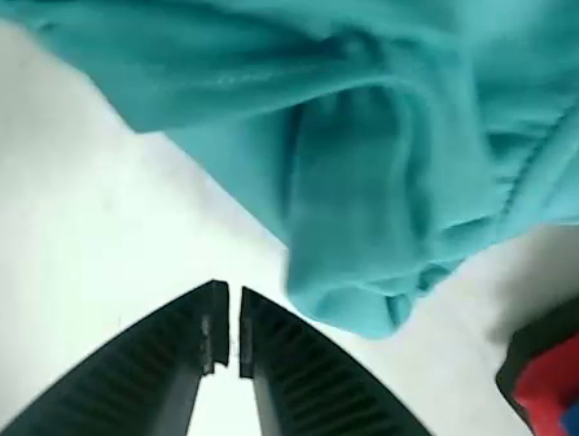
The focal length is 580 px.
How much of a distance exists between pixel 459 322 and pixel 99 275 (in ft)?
0.411

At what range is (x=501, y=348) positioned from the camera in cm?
20.8

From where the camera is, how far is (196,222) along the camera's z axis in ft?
0.623

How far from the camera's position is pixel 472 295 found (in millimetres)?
199

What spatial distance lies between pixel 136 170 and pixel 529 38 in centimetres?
11.6

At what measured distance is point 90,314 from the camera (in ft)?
0.678

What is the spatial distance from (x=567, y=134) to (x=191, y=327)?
0.100 m

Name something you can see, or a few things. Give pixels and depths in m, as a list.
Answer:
- bunched teal shirt [377,126]: 0.145 m

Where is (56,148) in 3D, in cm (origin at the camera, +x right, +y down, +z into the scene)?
(-7.3, -2.2, 18.0)

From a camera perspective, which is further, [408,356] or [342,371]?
[408,356]

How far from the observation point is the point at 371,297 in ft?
0.542

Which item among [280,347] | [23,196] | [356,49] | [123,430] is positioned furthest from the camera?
[23,196]

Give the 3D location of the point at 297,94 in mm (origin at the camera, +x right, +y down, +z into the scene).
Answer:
(2, -30, 144)

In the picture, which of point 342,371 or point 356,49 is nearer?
point 342,371

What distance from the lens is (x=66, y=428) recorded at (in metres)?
0.085

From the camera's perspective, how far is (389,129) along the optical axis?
145 millimetres

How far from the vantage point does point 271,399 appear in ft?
0.319

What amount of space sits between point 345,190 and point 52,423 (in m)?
0.088
